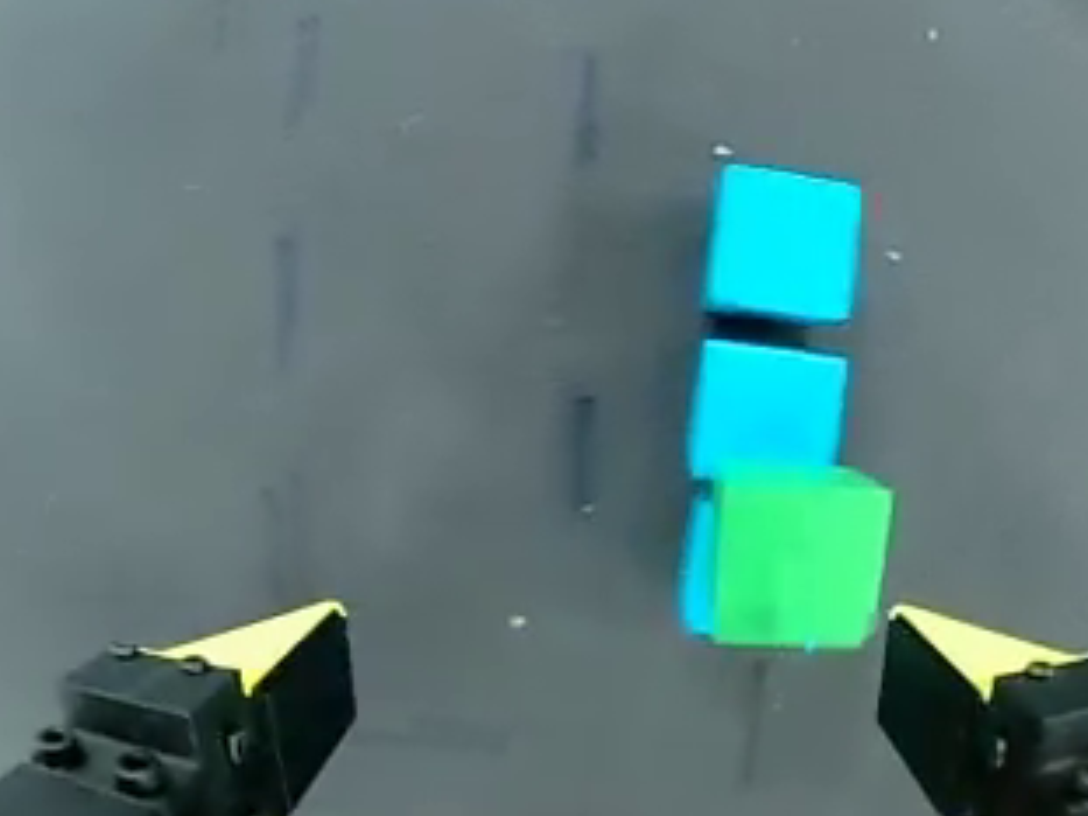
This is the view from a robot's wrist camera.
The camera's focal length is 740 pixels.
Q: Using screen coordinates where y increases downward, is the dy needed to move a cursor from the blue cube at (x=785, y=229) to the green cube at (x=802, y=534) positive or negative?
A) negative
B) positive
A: B
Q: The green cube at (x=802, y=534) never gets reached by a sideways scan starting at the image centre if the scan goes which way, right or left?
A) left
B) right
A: A
